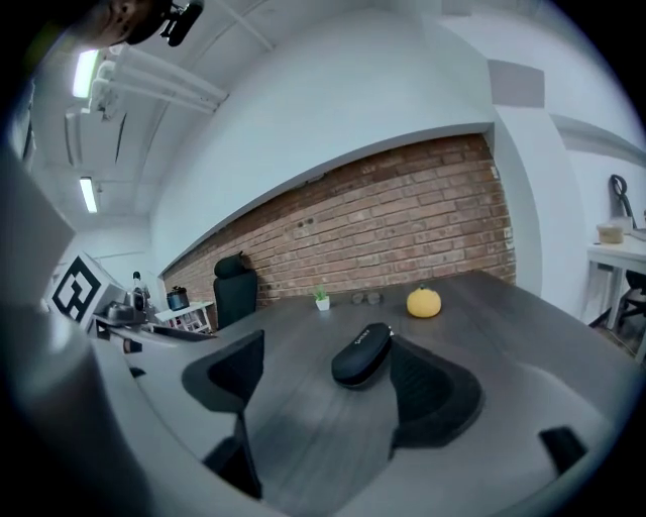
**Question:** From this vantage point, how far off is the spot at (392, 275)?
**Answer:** Approx. 0.723 m

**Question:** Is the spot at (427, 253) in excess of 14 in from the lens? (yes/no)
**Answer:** Yes

